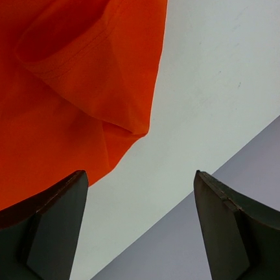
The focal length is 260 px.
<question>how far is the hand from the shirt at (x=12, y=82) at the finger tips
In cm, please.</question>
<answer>9.0</answer>
